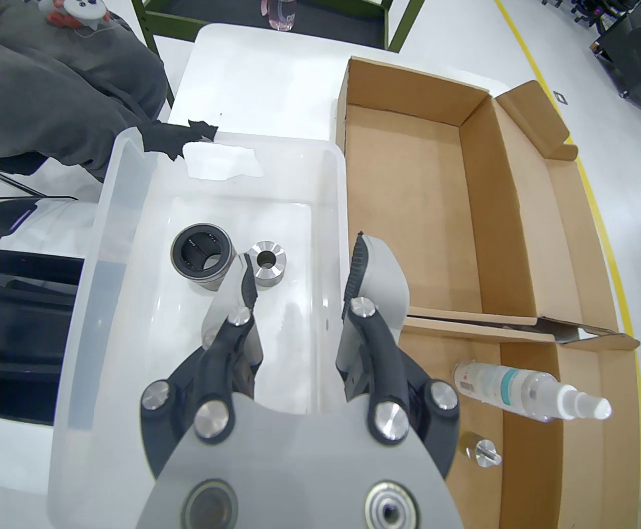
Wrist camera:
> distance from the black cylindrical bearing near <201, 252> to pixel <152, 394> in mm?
191 mm.
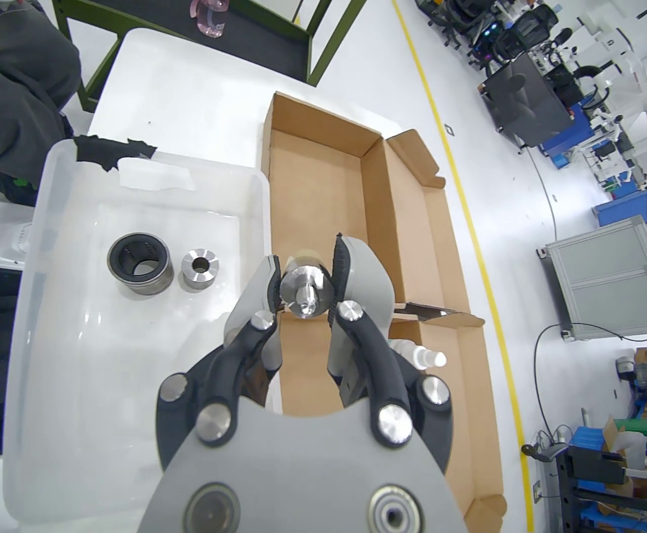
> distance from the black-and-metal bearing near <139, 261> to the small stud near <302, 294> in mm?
256 mm.
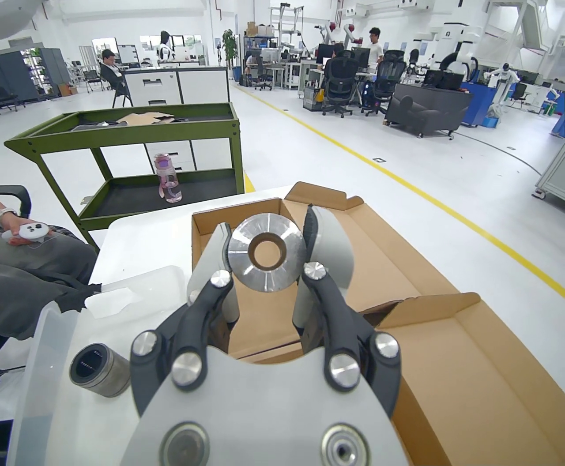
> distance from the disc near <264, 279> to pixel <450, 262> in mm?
1509 mm.
